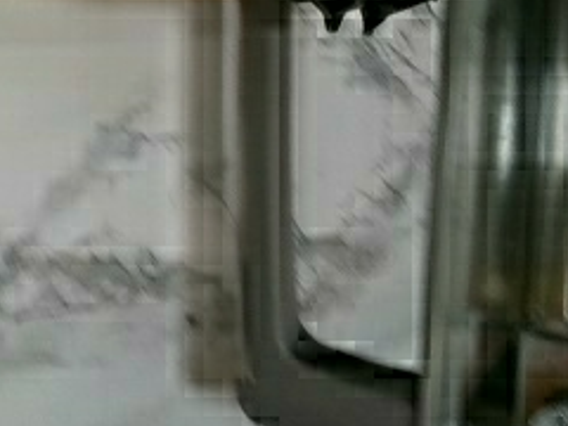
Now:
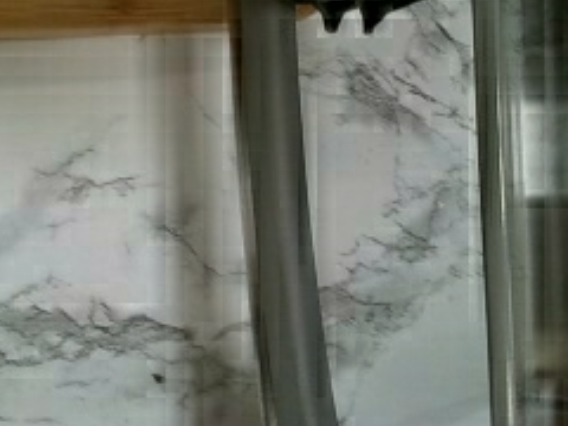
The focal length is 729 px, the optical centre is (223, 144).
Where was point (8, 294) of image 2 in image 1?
[71, 245]
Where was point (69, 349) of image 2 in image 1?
[121, 295]
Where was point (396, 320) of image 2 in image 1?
[376, 265]
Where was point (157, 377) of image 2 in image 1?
[191, 320]
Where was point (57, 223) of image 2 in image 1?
[115, 177]
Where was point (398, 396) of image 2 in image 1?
[373, 334]
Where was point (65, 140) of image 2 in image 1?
[123, 96]
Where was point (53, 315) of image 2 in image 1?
[108, 264]
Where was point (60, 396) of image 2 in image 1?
[109, 341]
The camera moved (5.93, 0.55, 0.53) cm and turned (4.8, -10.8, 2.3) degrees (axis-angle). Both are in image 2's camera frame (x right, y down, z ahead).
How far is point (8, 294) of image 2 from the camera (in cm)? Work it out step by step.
Same point in image 1: (71, 245)
Lens distortion: small
With the camera's turn undone = (71, 245) rotated by (-4.8, 10.8, -2.3) degrees = (215, 309)
Shift in x = 215 - 8 = 207 px
Pixels from centre = 215 - 223 = -8 px
Depth = (focal length · move right - pixels from centre · move ahead) / shift = (729 · 5.93 - (-8) · 0.53) / 207 = (4322.97 - (-4.24)) / 207 = 4327.21 / 207 = 20.9 cm
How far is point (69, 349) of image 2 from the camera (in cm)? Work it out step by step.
Same point in image 1: (121, 295)
Lens distortion: small
With the camera's turn undone = (121, 295) rotated by (-4.8, 10.8, -2.3) degrees = (266, 360)
Shift in x = 266 - 69 = 197 px
Pixels from centre = 266 - 223 = 43 px
Depth = (focal length · move right - pixels from centre · move ahead) / shift = (729 · 5.93 - 43 · 0.53) / 197 = (4322.97 - 22.79) / 197 = 4300.18 / 197 = 21.8 cm
